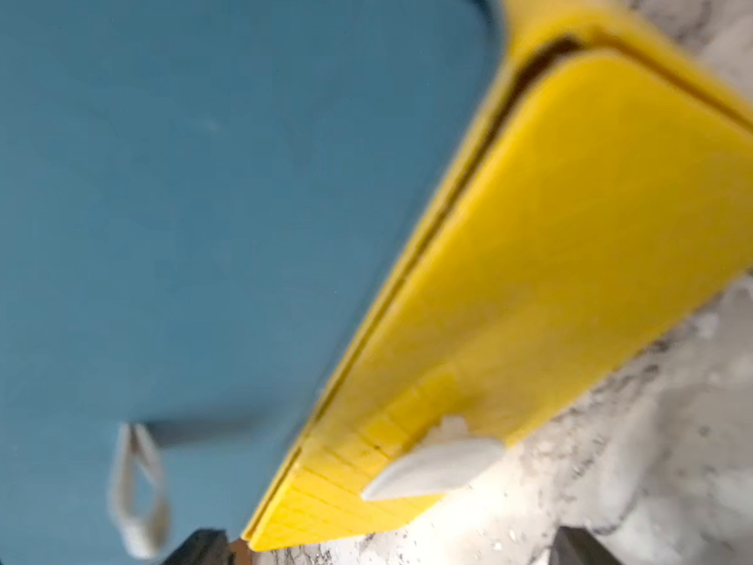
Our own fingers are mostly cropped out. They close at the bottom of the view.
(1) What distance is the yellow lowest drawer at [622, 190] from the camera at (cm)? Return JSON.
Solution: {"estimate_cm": 6.2}
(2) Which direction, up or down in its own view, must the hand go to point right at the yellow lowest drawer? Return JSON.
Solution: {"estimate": "up"}
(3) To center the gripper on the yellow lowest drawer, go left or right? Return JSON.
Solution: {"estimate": "right"}
